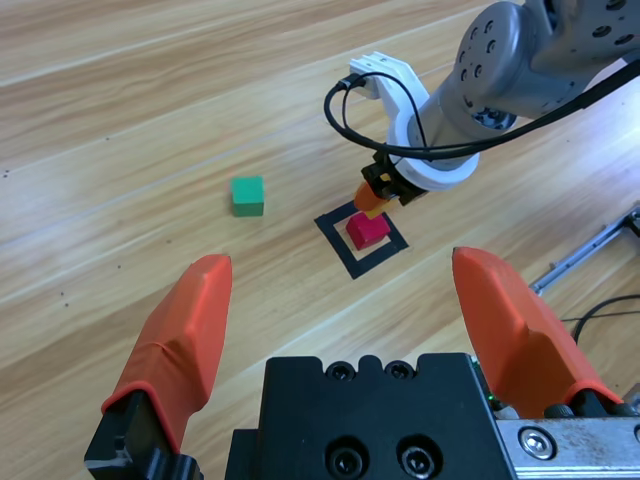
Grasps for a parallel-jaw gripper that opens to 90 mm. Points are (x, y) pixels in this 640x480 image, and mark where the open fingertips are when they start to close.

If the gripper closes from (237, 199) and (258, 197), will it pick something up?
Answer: No

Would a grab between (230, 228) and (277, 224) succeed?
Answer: No

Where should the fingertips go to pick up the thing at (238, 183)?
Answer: [[225, 202], [269, 200]]

